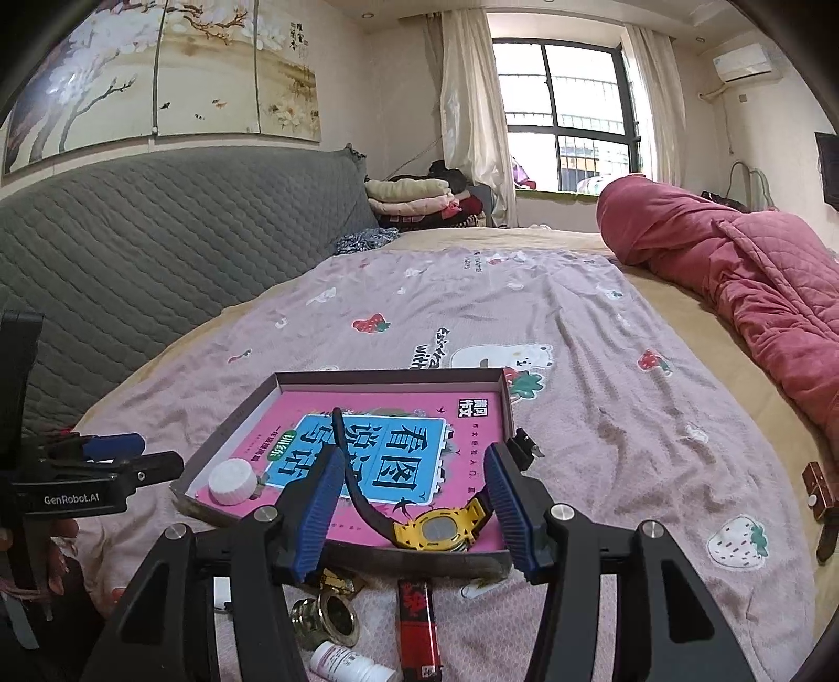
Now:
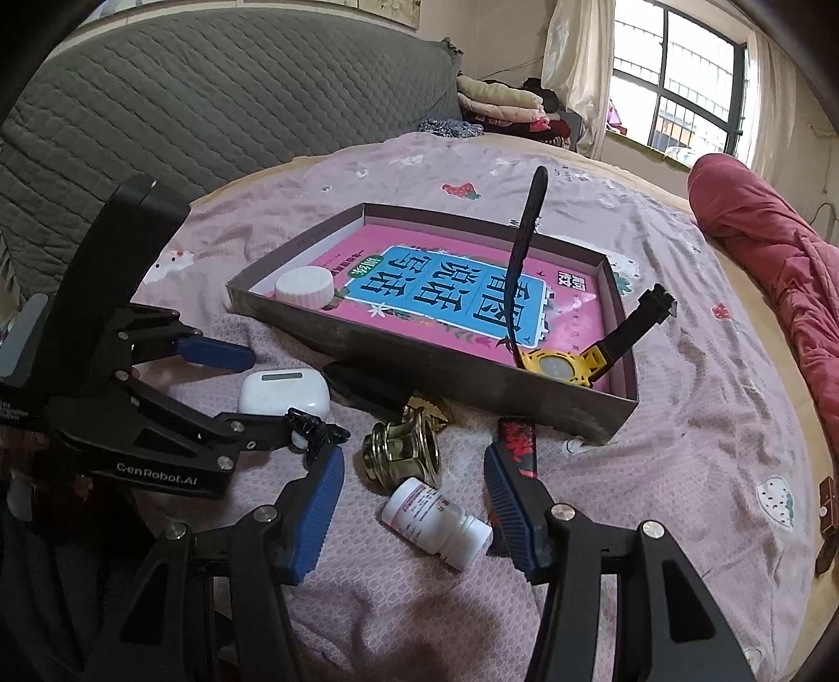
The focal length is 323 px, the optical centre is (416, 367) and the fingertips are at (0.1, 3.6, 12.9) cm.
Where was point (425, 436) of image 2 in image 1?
[330, 612]
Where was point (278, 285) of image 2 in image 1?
[209, 482]
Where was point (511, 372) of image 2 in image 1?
[394, 552]
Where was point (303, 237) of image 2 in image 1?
[226, 426]
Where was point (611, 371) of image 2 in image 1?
[492, 519]
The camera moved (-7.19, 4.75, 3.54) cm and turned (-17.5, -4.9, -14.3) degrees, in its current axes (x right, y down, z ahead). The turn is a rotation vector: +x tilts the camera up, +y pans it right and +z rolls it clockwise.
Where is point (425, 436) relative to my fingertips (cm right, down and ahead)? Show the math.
Same point in image 1: (330, 612)
Lens distortion: too large to triangulate
Estimated depth ≈ 14.7 cm
Right of the camera = (x − centre x) × depth ÷ focal length = (425 − 416) × 14.7 ÷ 323 = 0.4 cm
Down from the camera = (y − centre y) × depth ÷ focal length = (436 − 367) × 14.7 ÷ 323 = 3.1 cm
Offset = (right, down, depth) − fingertips = (0.4, 3.1, 14.7) − (0.1, 3.6, 12.9) = (0.3, -0.5, 1.8) cm
Would the fingertips close on that exact spot? no
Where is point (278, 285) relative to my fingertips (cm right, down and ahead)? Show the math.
Same point in image 1: (209, 482)
Lens distortion: too large to triangulate
Estimated depth ≈ 23.9 cm
Right of the camera ≈ -11.2 cm
Down from the camera ≈ -6.7 cm
Offset = (right, down, depth) − fingertips = (-11.2, -6.7, 23.9) − (0.1, 3.6, 12.9) = (-11.3, -10.3, 11.0) cm
Would the fingertips close on that exact spot? no
